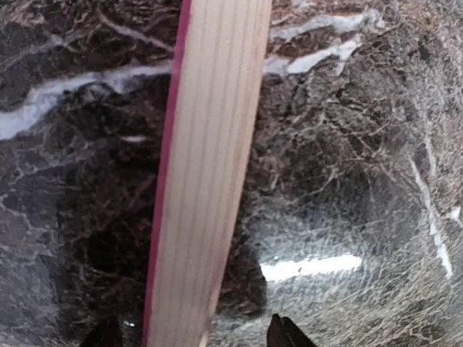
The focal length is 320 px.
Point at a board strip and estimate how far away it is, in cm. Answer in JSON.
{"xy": [223, 31], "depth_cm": 6.8}
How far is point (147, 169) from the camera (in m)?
0.08
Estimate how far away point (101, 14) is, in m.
0.07
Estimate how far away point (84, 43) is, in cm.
7.1
